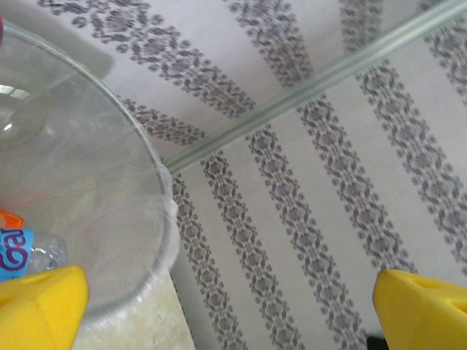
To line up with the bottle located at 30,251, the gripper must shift left.
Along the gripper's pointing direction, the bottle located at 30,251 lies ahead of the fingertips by seven inches.
